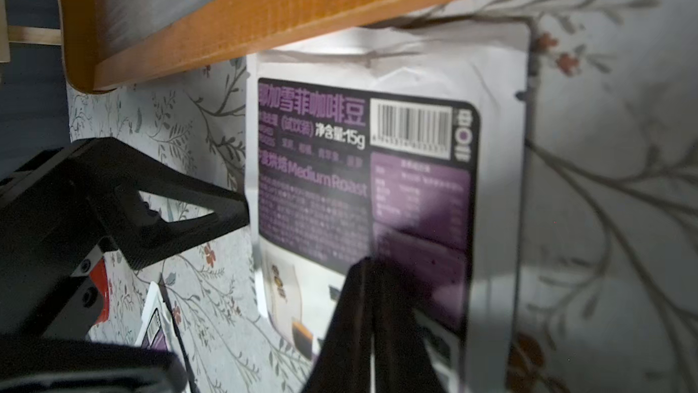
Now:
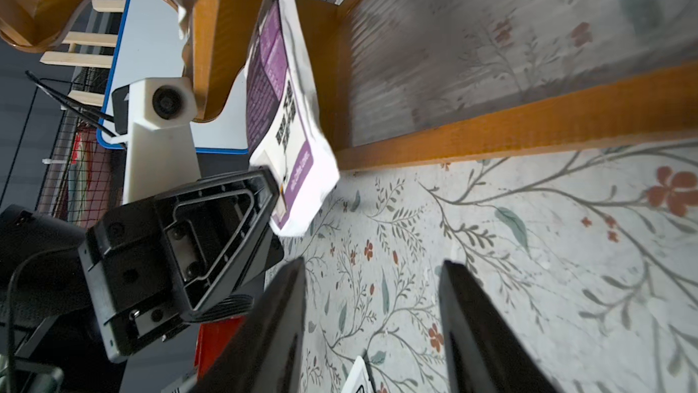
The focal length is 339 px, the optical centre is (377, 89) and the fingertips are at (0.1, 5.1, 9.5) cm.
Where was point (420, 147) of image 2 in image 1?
[158, 52]
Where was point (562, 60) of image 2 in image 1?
out of view
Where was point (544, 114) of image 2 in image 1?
[248, 0]
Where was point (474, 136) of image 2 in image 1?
[196, 34]
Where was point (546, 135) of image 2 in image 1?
[248, 28]
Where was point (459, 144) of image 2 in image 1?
[185, 46]
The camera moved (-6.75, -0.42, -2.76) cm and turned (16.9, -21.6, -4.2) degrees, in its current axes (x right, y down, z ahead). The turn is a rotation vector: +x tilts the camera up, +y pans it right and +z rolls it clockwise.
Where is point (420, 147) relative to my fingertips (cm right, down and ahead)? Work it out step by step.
Match in image 1: (158, 52)
Lens distortion: small
Without the rotation = (158, 52) rotated by (-16.9, 21.6, 4.2) degrees = (309, 142)
Parallax in x = 309 - 420 = -111 px
Pixels from centre = 309 - 377 = -68 px
Depth = (focal length × move right - pixels from centre × move ahead) / parallax = (339 × (-6.75) - (-68) × (-2.76)) / (-111) = (-2288.25 - 187.68) / (-111) = -2475.93 / (-111) = 22.3 cm
Right of the camera ≈ 2.8 cm
Down from the camera ≈ 3.6 cm
From the fingertips = (right, down, depth) - fingertips = (2.8, 3.6, 22.3) - (0.1, 5.1, 9.5) = (2.7, -1.5, 12.8) cm
Would closing now pinch that exact spot? no
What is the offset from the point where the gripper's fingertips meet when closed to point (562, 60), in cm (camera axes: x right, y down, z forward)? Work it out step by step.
Match in image 1: out of view, so can't triangulate
Depth by eye ≈ 16.2 cm
Right of the camera = (x - centre x) × depth / focal length = (562 - 377) × 16.2 / 339 = 8.8 cm
Down from the camera = (y - centre y) × depth / focal length = (60 - 89) × 16.2 / 339 = -1.4 cm
From the fingertips = (right, down, depth) - fingertips = (8.8, -1.4, 16.2) - (0.1, 5.1, 9.5) = (8.7, -6.5, 6.7) cm
Would closing now pinch that exact spot? no
